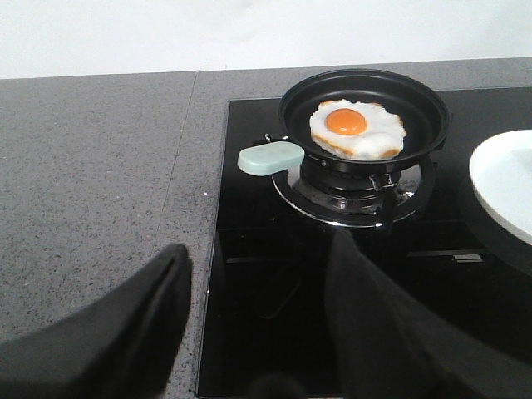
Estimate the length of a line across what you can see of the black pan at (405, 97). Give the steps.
True size ≈ 15.5 cm
Opposite edges: (280, 122), (448, 122)
Size in pixels = 448 - 280 = 168 px
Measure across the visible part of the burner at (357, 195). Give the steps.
True size ≈ 15.0 cm
Opposite edges: (286, 201), (431, 189)
Size in pixels = √((431 - 286)² + (201 - 189)²) = 145 px
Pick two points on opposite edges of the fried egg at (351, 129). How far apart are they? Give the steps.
True size ≈ 9.0 cm
Opposite edges: (310, 125), (404, 136)
Size in pixels = √((404 - 310)² + (136 - 125)²) = 95 px
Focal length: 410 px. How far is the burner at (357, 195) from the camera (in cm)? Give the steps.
Distance from the camera = focal length × true size / size in pixels = 410 × 15.0 / 145 = 42.4 cm
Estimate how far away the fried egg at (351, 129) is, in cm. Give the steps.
Distance from the camera = focal length × true size / size in pixels = 410 × 9.0 / 95 = 38.8 cm
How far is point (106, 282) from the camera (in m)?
0.370
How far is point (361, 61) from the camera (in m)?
0.660
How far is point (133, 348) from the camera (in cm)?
7.9
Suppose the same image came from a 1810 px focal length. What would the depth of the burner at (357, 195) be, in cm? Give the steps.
Distance from the camera = focal length × true size / size in pixels = 1810 × 15.0 / 145 = 187.2 cm
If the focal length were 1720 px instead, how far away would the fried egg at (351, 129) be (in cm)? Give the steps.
Distance from the camera = focal length × true size / size in pixels = 1720 × 9.0 / 95 = 162.9 cm
